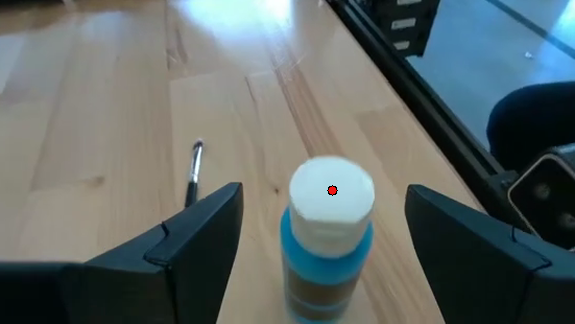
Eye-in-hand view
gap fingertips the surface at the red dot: 0.7 cm.
